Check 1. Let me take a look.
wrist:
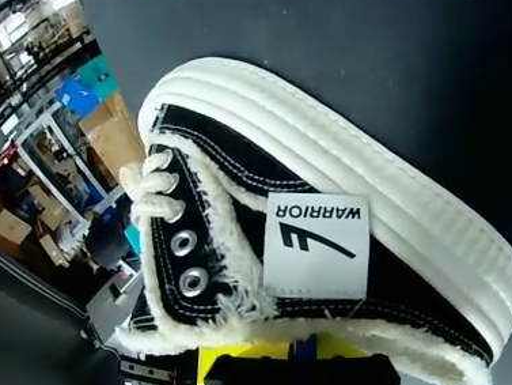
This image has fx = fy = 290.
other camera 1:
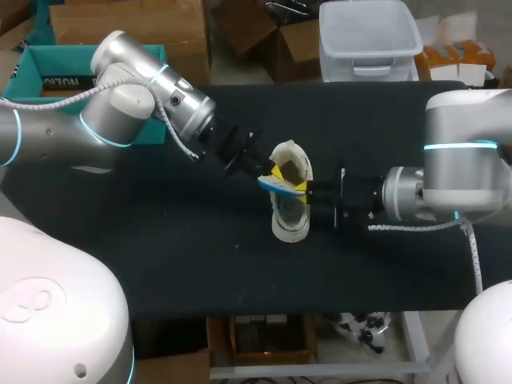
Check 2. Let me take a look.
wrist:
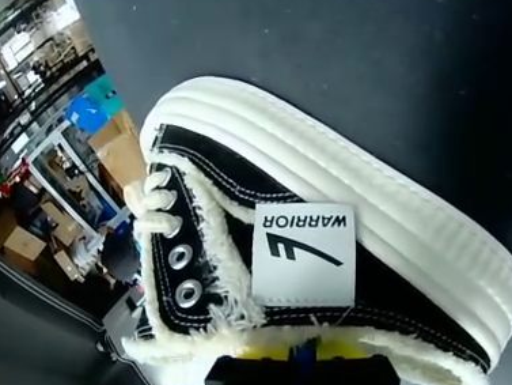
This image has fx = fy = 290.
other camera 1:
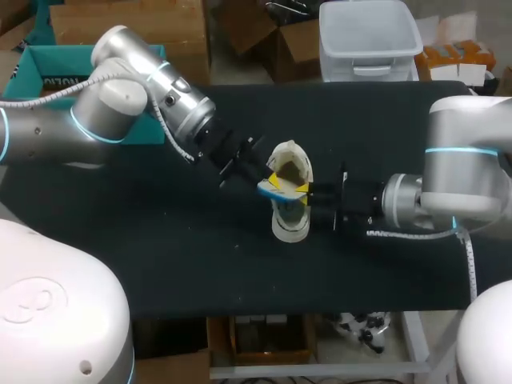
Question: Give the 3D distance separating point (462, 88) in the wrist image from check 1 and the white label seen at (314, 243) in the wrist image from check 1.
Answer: Looks like 6.8 cm.

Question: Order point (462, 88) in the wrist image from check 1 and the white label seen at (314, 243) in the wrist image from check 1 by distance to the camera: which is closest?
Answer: Point (462, 88) in the wrist image from check 1 sits closer.

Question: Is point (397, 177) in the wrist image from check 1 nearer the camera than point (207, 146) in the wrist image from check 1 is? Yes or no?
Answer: yes

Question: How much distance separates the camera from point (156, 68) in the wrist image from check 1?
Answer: Close to 23.4 cm.

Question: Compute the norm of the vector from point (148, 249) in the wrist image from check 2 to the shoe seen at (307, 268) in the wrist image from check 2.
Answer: I'd say 7.4 cm.

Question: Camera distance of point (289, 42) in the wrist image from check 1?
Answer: Roughly 10.7 cm from the viewpoint.

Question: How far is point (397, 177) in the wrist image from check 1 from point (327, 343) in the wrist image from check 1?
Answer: I'd say 6.4 cm.

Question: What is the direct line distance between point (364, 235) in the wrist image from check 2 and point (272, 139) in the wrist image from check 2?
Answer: Around 5.5 cm, point to point.

